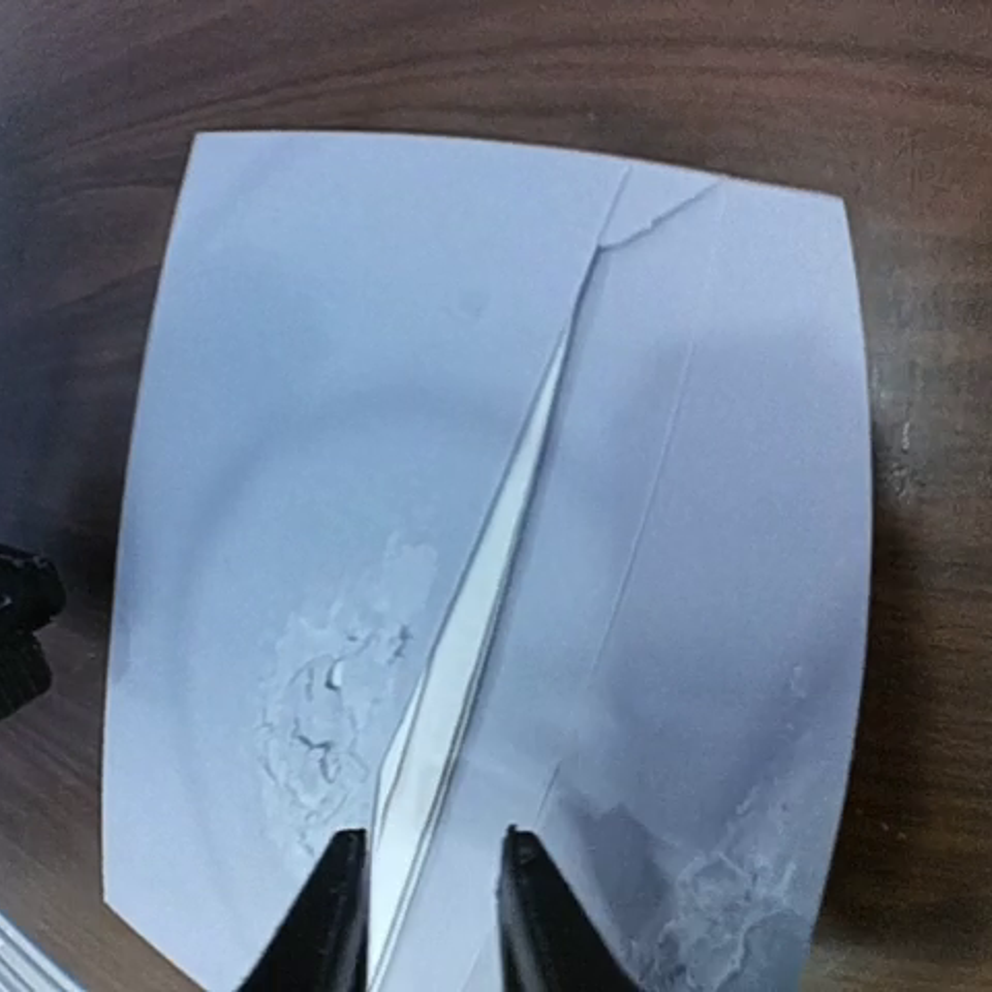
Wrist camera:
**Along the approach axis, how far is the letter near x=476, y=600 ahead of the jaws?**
35 millimeters

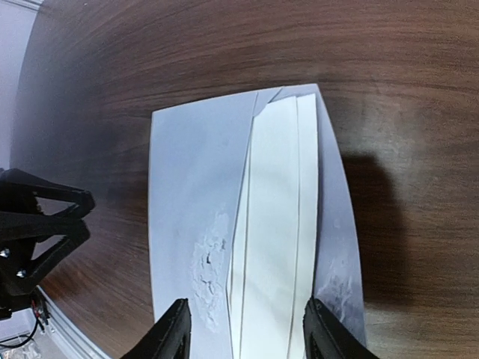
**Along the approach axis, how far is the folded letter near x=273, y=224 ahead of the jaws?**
48 millimeters

